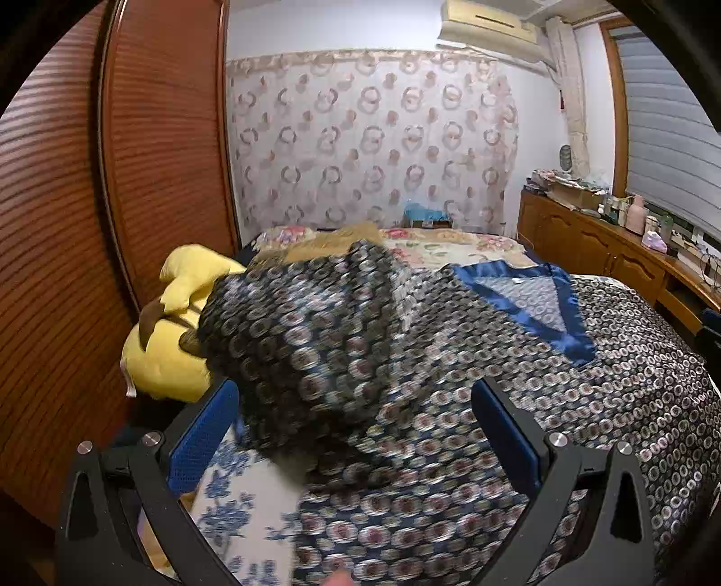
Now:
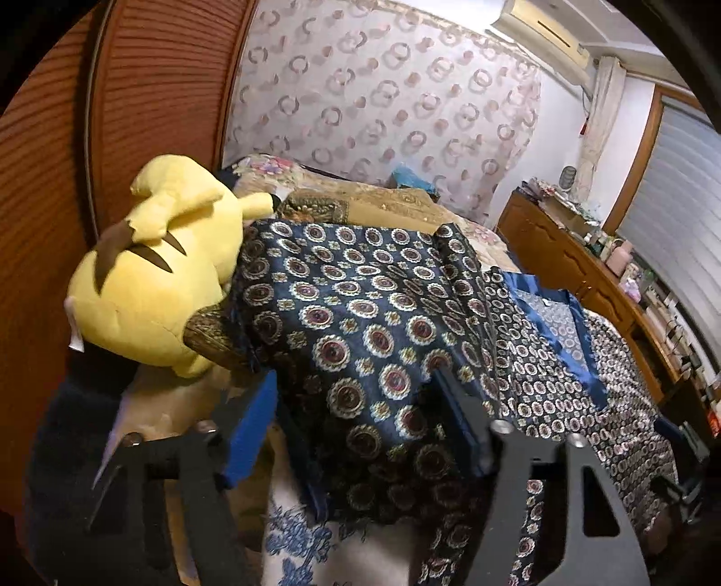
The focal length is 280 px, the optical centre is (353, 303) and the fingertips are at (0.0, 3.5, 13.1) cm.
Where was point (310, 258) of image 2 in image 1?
[245, 292]
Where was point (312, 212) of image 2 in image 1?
[266, 263]
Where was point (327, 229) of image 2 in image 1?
[263, 271]
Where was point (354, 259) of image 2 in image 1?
[276, 285]
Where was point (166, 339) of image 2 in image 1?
[197, 378]
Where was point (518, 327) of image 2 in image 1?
[466, 308]
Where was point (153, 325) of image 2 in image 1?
[186, 369]
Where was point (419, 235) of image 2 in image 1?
[333, 257]
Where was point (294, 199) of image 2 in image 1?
[256, 258]
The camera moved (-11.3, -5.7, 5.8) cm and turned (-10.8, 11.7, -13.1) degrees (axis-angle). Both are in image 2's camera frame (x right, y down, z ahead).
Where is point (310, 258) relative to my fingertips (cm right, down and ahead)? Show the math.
Same point in image 1: (245, 292)
Lens distortion: too large to triangulate
Depth by eye ≈ 13.9 cm
Right of the camera = (x - centre x) · depth / focal length = (310 - 353) · 13.9 / 280 = -2.1 cm
Down from the camera = (y - centre y) · depth / focal length = (258 - 303) · 13.9 / 280 = -2.2 cm
From the fingertips = (right, down, depth) - fingertips = (-2.1, -2.2, 13.9) - (0.0, 3.5, 13.1) = (-2.1, -5.7, 0.8) cm
Would closing now pinch that exact spot? no
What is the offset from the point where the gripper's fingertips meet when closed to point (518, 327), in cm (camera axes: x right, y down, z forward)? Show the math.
Same point in image 1: (466, 308)
Lens distortion: too large to triangulate
Depth by eye ≈ 26.3 cm
Right of the camera ≈ 17.9 cm
Down from the camera ≈ 2.6 cm
From the fingertips = (right, down, depth) - fingertips = (17.9, 2.6, 26.3) - (0.0, 3.5, 13.1) = (17.9, -0.9, 13.2) cm
Would closing now pinch that exact spot? no
